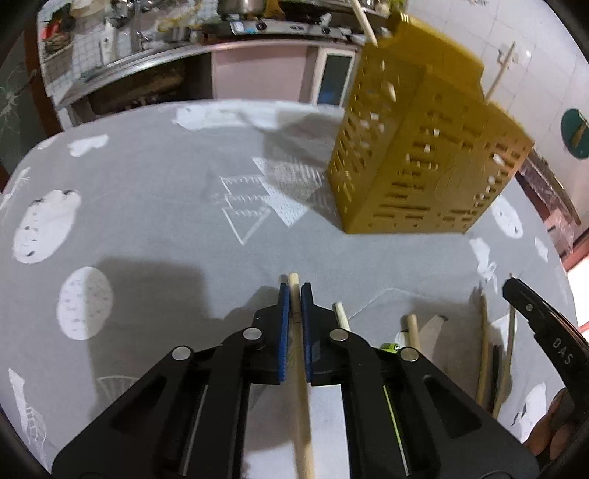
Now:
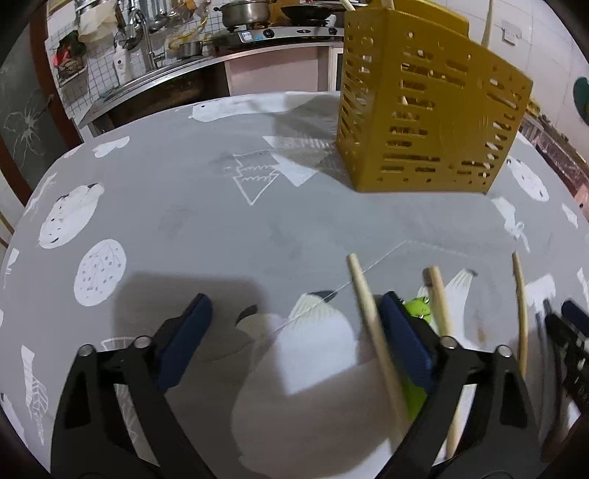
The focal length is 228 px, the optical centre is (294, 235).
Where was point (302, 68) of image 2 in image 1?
[289, 66]
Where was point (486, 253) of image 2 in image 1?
[458, 297]
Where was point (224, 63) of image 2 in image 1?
[211, 53]
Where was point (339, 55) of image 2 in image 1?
[328, 57]
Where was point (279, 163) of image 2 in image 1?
[270, 194]
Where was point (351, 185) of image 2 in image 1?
[340, 226]
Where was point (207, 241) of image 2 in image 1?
[198, 282]
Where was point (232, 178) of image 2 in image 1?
[220, 209]
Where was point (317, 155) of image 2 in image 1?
[307, 187]
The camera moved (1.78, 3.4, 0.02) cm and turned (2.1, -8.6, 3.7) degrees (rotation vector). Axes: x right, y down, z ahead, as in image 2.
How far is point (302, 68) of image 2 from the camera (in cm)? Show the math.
Match in image 1: (289, 66)
Lens distortion: too large to triangulate
Depth by eye ~ 95.2 cm
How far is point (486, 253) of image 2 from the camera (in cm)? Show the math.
Match in image 1: (458, 297)
Lens distortion: too large to triangulate
Depth by eye ~ 12.5 cm
